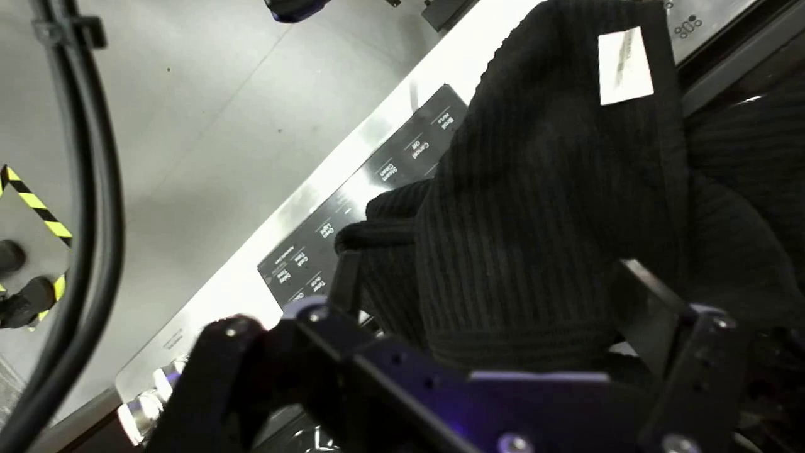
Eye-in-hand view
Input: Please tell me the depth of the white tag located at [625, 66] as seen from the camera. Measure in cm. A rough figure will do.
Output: 27 cm.
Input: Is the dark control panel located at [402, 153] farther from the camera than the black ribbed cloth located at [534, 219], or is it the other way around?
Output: The dark control panel.
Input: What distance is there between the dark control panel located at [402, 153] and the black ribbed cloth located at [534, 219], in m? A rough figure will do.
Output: 0.16 m.
